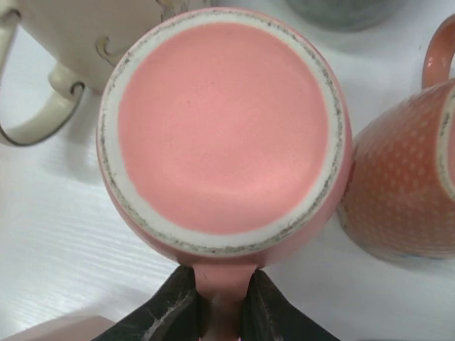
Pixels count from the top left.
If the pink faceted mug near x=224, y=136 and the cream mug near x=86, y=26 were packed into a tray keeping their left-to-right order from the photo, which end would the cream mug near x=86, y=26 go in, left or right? left
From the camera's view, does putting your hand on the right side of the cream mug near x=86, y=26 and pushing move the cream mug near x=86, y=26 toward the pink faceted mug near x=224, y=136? no
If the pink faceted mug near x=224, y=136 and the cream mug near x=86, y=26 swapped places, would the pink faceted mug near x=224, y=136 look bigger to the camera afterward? no
